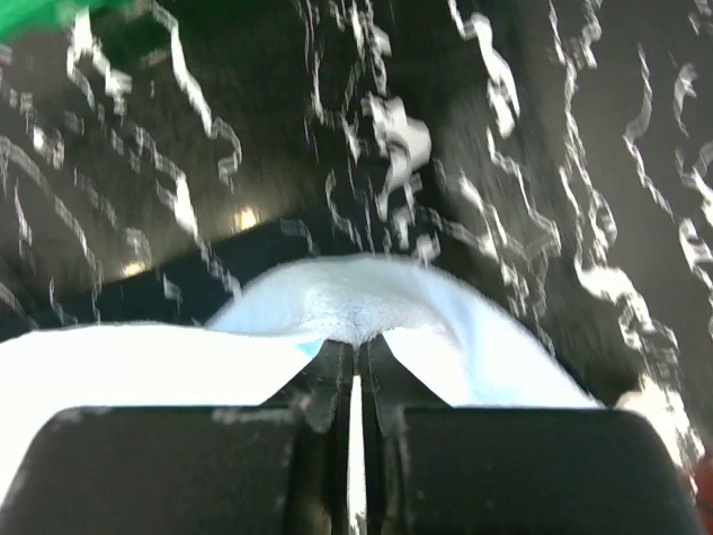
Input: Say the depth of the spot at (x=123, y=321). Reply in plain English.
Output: About 0.278 m from the camera.
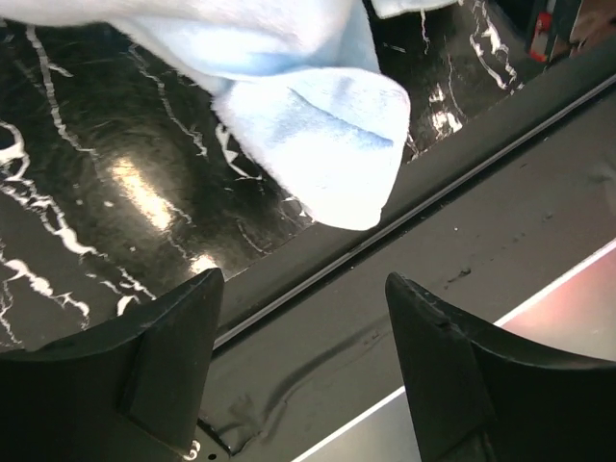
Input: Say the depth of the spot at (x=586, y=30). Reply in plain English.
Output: About 0.149 m from the camera.
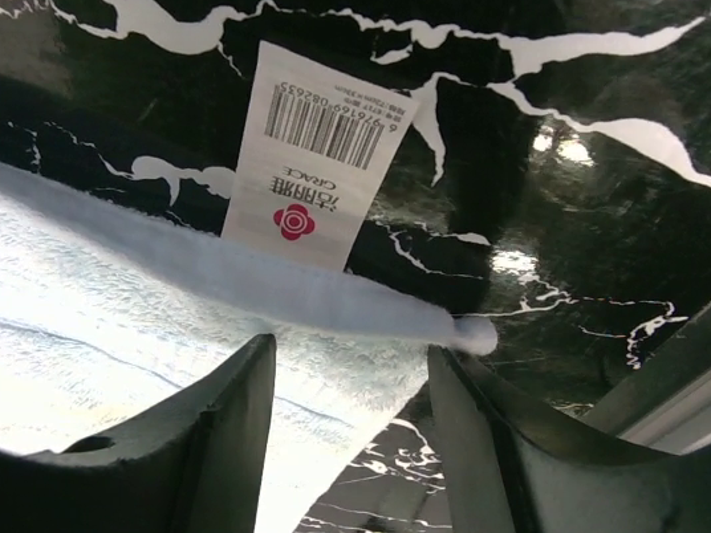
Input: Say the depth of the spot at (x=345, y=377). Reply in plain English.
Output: About 0.162 m from the camera.
